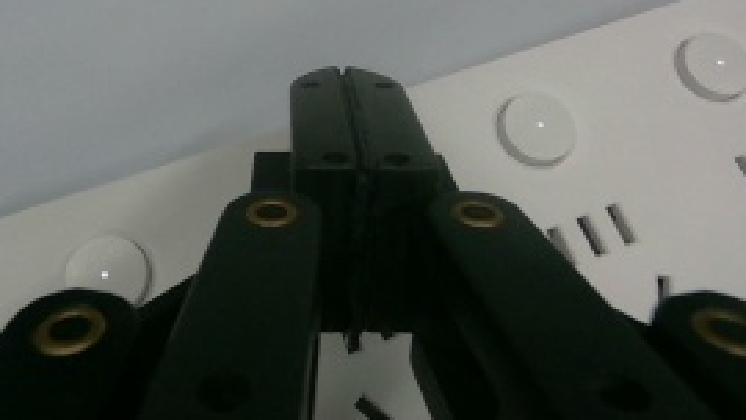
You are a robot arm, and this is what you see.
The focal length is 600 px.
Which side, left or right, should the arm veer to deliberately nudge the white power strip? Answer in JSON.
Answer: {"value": "right"}
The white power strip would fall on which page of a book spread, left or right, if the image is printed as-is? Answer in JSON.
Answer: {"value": "right"}
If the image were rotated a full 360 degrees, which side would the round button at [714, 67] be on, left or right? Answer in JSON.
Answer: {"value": "right"}
